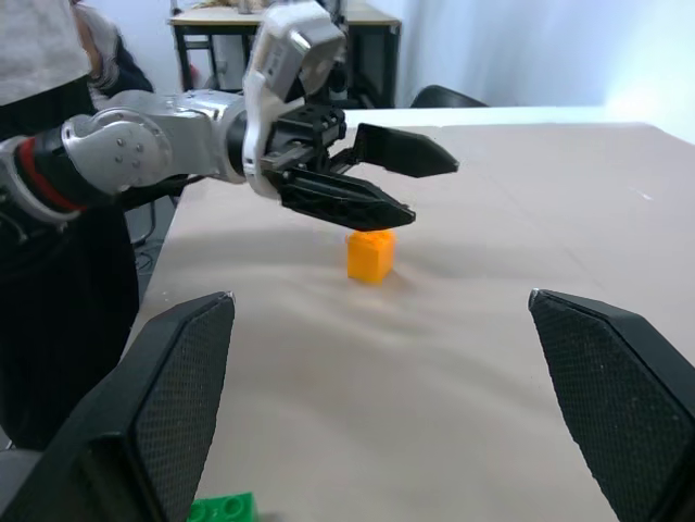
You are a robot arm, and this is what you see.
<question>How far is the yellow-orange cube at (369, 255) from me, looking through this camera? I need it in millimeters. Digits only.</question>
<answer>342</answer>
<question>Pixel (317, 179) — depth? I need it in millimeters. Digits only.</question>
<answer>252</answer>
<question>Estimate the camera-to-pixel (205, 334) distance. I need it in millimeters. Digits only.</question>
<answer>81</answer>
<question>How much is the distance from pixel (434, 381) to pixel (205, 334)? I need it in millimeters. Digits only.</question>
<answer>218</answer>
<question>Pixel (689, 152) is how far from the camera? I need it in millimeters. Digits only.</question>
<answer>657</answer>
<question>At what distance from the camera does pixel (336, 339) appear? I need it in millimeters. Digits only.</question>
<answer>303</answer>
